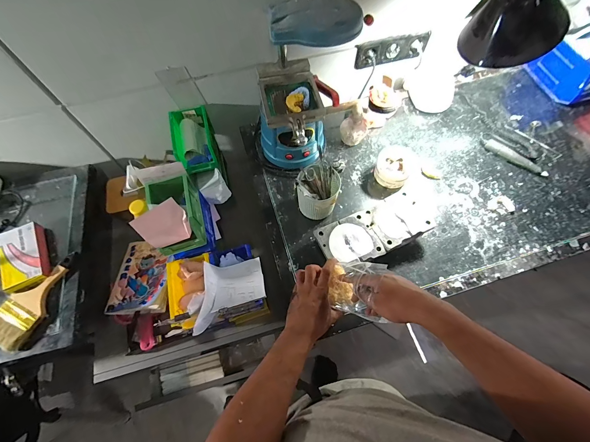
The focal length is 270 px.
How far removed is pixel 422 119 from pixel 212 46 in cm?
68.2

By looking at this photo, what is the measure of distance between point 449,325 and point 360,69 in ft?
2.40

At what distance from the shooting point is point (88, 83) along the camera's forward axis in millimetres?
721

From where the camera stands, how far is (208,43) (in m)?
0.82

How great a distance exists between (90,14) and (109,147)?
0.33 m

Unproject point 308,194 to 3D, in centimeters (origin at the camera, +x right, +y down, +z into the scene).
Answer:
(3.0, -6.1, 60.2)

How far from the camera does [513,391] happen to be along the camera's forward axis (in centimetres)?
31.4

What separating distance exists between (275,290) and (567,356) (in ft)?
4.43

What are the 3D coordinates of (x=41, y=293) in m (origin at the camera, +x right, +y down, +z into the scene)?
(-0.569, 0.163, 0.600)

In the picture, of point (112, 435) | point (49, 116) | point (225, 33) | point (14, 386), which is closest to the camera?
point (14, 386)

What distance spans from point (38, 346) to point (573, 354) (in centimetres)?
188.1

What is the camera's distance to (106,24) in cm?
68.5

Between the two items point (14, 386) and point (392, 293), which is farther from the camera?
point (14, 386)

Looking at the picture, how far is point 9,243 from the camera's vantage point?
2.056 ft

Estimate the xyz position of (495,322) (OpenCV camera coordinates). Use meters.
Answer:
(0.933, 0.473, 1.245)

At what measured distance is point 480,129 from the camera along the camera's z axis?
2.529ft

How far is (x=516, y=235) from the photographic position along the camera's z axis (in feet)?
2.08

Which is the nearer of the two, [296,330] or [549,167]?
[296,330]

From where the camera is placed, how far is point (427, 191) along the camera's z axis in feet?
2.23

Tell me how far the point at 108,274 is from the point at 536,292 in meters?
1.69

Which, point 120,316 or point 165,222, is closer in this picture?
point 165,222

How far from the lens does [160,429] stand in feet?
3.58

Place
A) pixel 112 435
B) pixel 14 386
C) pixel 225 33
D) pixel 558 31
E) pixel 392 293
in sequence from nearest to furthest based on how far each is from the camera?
pixel 392 293 < pixel 558 31 < pixel 14 386 < pixel 225 33 < pixel 112 435
